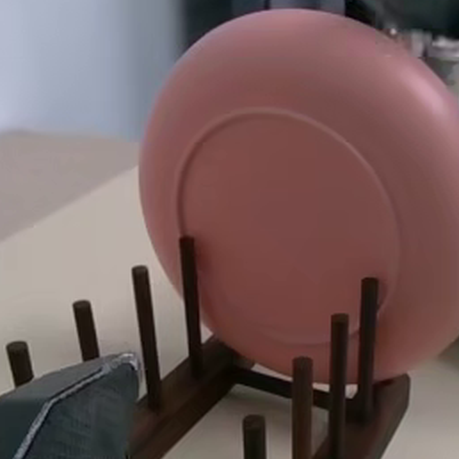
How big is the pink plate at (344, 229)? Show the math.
Physical size ≈ 17.9 cm
Edges: (196, 44), (441, 349)
Size in pixels = sqrt((441 - 196)^2 + (349 - 44)^2) = 391 px
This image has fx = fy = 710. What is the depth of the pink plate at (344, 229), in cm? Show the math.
Distance = focal length * physical size / size in pixels = 710 * 17.9 / 391 = 32.5 cm
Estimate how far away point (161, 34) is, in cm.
110.4
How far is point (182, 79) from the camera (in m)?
0.320
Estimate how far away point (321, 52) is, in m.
0.284
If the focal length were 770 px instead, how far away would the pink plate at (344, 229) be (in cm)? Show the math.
Distance = focal length * physical size / size in pixels = 770 * 17.9 / 391 = 35.3 cm
